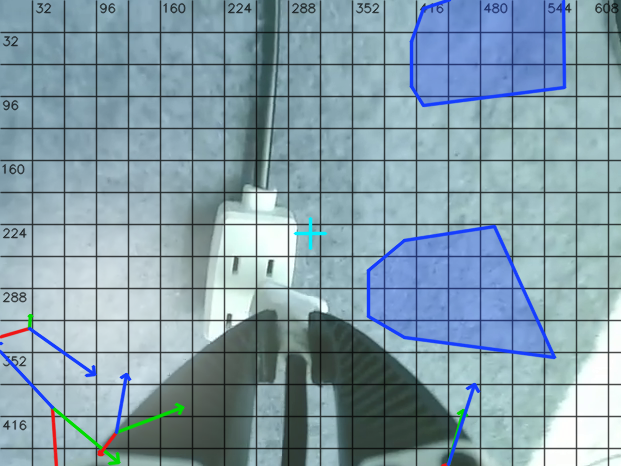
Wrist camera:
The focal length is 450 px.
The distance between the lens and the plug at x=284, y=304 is 134 mm.
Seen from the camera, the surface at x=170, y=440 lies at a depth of 81 mm.
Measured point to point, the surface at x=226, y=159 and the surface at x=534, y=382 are 179 mm apart.
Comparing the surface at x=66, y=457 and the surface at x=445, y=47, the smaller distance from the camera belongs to the surface at x=445, y=47.
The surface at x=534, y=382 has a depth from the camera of 217 mm.
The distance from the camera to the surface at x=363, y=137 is 162 mm.
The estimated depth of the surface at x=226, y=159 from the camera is 160 mm.
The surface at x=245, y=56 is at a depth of 148 mm.
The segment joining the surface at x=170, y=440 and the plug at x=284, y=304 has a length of 58 mm.
